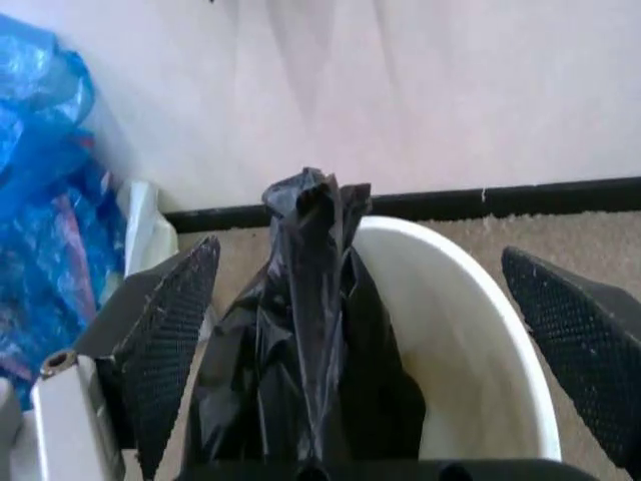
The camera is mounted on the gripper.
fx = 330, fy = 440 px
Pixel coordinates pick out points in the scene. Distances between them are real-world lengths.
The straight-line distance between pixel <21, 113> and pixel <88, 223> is 162 mm.
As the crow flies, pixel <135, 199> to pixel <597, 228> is 839 mm.
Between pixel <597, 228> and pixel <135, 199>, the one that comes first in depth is pixel <597, 228>.
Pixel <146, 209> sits 652 mm from the camera.
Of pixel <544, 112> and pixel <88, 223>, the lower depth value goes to pixel <544, 112>.
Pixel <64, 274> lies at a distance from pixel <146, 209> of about 162 mm.
